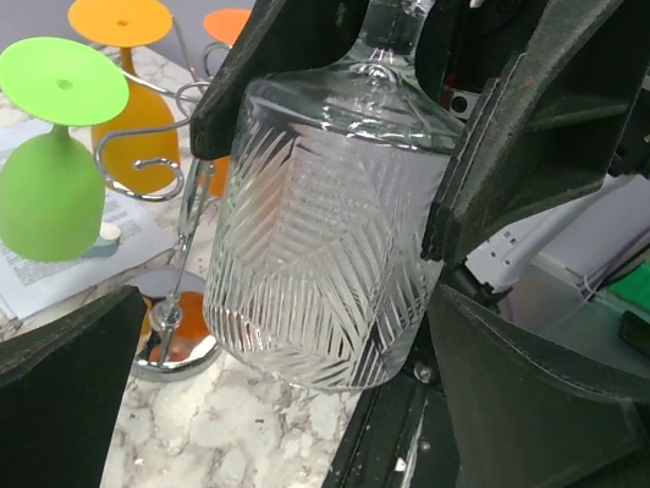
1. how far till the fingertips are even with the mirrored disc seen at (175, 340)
178 millimetres
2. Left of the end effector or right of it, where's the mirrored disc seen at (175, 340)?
Left
